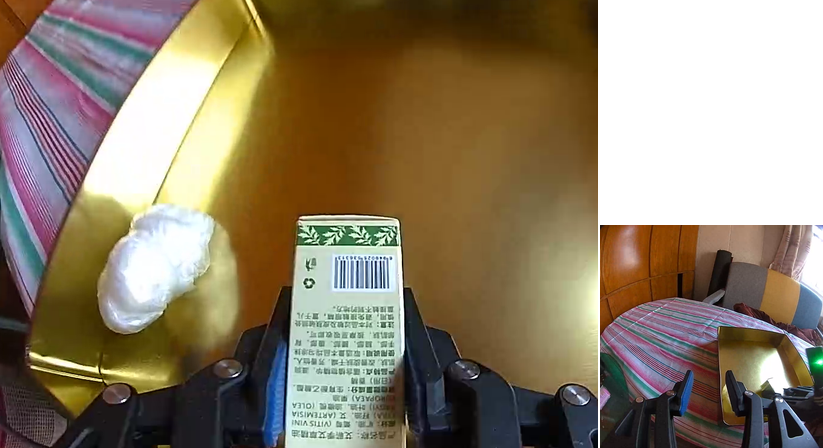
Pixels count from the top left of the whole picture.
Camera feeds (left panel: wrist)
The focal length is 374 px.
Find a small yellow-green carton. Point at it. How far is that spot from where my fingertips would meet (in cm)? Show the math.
Where the fingertips would meet: at (346, 302), depth ≈ 12.9 cm
Small yellow-green carton: at (349, 322), depth ≈ 9.0 cm
Ahead = object depth - fingertip depth = 9.0 - 12.9 = -3.9 cm
Right of the fingertips ≈ 0.0 cm
Down from the fingertips ≈ -0.6 cm
Straight-line distance = √(ahead² + right² + down²) = √((-3.9)² + 0.0² + (-0.6)²) = 3.9 cm
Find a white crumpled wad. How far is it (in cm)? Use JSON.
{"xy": [153, 268], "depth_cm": 12.7}
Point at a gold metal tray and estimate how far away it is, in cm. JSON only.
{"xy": [467, 68], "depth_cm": 19.0}
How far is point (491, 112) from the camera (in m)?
0.175
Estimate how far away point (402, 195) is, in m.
0.165
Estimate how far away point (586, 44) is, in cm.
18.3
